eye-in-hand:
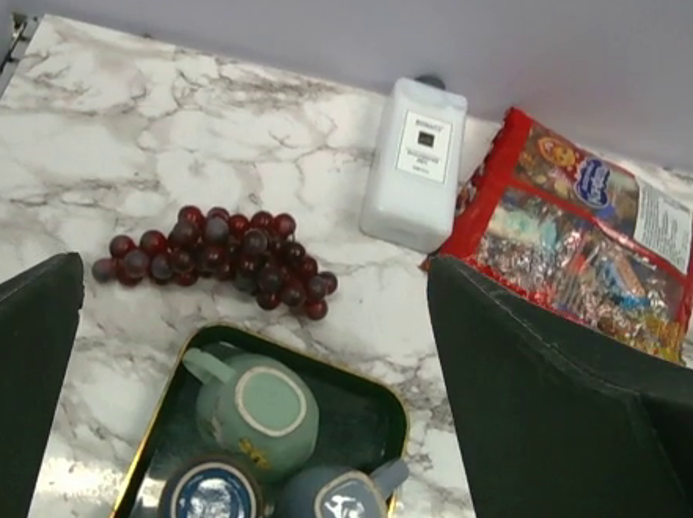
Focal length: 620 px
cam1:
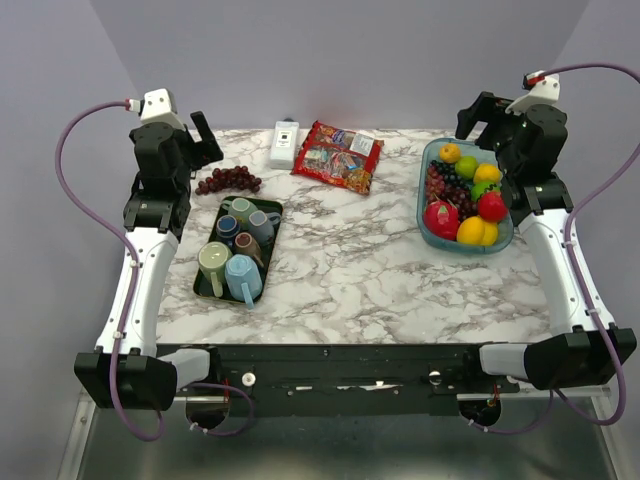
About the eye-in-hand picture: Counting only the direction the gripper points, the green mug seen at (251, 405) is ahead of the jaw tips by 0.073 metres.
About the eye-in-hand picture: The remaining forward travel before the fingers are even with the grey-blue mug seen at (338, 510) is 0.006 metres.
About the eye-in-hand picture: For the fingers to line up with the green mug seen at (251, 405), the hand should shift 0.012 metres left.
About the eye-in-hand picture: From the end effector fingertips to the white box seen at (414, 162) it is 0.430 metres.
